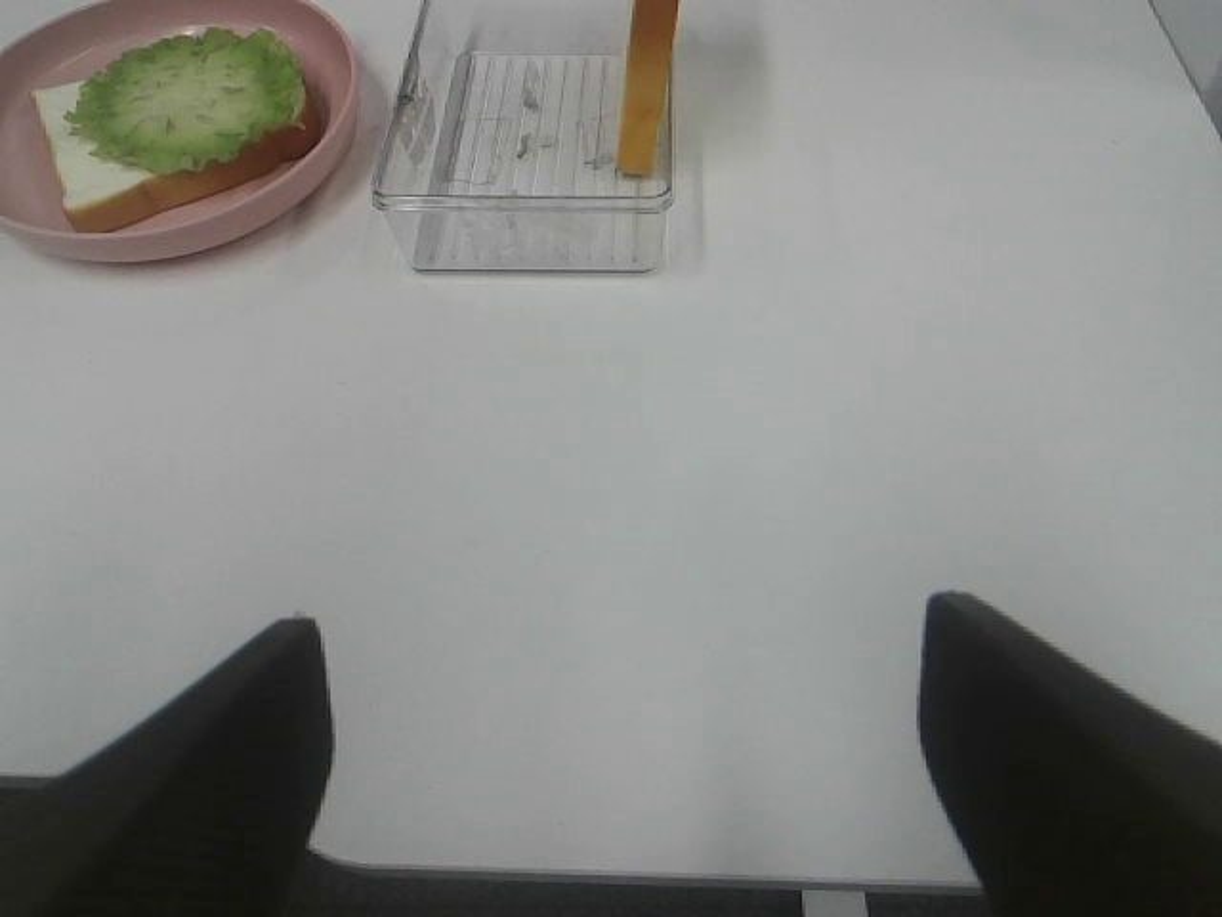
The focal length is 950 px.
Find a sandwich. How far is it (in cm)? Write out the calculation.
Pixel: (193, 115)
Opposite edges: (55, 164), (301, 75)
Span in the image = sqrt((301 - 55)^2 + (164 - 75)^2) = 262 px
Physical span: about 12.5 cm
Depth = focal length * physical span / span in the image = 950 * 12.5 / 262 = 45.3 cm
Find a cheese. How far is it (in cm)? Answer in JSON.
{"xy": [638, 115], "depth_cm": 45.0}
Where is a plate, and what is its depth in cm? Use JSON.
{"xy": [73, 46], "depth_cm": 53.3}
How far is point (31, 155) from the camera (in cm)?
49.2
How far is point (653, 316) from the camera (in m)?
0.430
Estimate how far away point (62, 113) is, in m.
0.491
